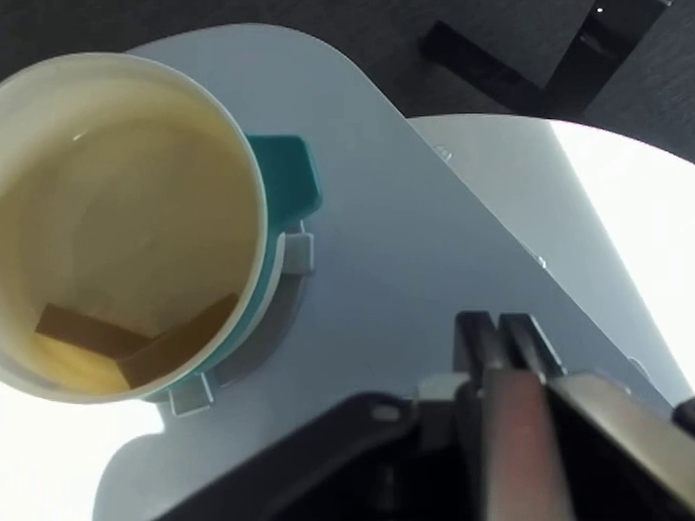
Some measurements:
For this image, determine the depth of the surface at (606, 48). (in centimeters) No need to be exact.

Approximately 106 cm.

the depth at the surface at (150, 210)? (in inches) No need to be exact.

12 in, roughly.

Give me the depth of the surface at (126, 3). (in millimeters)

It's about 1624 mm away.

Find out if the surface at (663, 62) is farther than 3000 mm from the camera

no

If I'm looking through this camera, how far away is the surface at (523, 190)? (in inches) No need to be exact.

Looks like 31 in.

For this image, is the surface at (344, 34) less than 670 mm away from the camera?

no

